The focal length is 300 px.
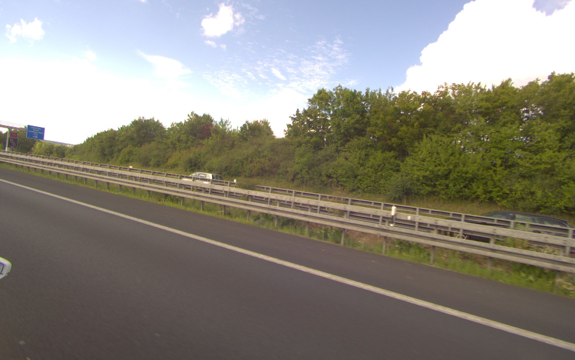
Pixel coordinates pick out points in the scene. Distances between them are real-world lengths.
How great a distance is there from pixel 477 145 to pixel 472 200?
4894mm

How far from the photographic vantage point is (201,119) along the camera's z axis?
5823 cm

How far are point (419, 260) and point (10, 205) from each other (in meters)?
11.2

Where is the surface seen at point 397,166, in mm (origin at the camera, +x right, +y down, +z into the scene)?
(11643, -2204, 31561)

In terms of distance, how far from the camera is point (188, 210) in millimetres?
12632

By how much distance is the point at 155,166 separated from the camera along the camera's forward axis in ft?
187

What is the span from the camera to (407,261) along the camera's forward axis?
7.65m

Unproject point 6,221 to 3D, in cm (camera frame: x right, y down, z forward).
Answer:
(-610, 70, 638)

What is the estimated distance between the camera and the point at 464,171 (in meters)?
25.6

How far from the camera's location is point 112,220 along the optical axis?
8028mm

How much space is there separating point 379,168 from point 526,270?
24.6 m

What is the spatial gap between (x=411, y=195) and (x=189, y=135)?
4216 centimetres

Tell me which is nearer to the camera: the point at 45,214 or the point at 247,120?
the point at 45,214

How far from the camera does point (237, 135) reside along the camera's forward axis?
4926 centimetres

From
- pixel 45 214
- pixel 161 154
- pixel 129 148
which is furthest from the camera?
pixel 129 148

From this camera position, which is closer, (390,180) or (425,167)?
(425,167)

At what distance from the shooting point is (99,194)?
13896 millimetres

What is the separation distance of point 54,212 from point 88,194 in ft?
19.0

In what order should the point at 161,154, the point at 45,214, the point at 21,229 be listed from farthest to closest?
the point at 161,154
the point at 45,214
the point at 21,229

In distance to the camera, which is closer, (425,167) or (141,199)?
(141,199)

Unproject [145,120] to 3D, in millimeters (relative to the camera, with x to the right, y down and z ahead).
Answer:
(-34296, -15601, 70611)

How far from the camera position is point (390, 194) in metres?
28.7

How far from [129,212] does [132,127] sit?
243 ft
